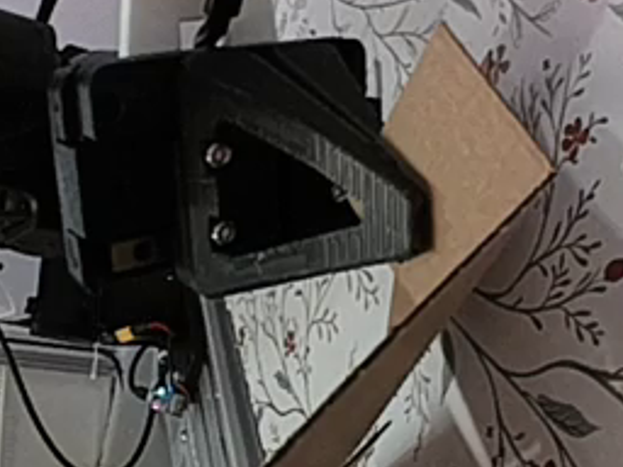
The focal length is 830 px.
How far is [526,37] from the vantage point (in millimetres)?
274

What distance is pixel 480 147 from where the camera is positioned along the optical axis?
157 millimetres

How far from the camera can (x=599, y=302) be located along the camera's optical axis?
8.70 inches

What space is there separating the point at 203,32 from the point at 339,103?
56 millimetres

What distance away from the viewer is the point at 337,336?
0.39 metres

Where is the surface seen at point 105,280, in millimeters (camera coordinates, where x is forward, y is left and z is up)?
(234, 59, -13)

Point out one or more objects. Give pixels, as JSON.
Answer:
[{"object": "cardboard", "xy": [332, 426]}]

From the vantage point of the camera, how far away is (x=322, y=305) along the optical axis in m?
0.41

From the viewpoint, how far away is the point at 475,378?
0.27m

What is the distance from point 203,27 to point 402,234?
97 millimetres

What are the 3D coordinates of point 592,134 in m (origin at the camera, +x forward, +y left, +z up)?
(0.235, -0.083, 0.030)

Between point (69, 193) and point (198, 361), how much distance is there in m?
0.41

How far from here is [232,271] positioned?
218 millimetres

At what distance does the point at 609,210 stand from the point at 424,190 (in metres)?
0.08

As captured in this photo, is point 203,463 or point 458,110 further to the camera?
point 203,463

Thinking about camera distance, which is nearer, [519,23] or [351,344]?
[519,23]

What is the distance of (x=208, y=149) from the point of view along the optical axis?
0.693 ft

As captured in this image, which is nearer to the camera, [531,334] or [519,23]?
[531,334]
